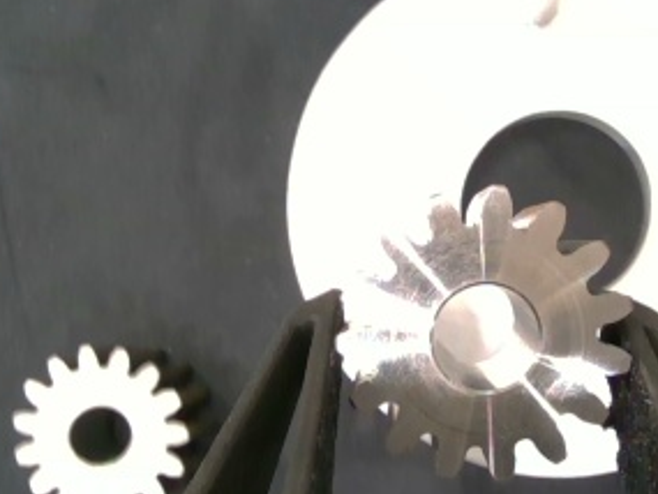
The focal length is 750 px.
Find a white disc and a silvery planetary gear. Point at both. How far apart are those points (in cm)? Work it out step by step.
White disc: at (652, 63), depth ≈ 19.6 cm
Silvery planetary gear: at (472, 352), depth ≈ 10.7 cm
Difference in the image plane ≈ 9.2 cm
Depth difference = 19.6 − 10.7 = 8.9 cm
Distance = √(difference in the image plane² + depth difference²) = √(9.2² + 8.9²) = 12.8 cm
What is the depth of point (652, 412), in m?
0.10
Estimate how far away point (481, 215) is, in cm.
10.5
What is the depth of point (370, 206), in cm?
19.5
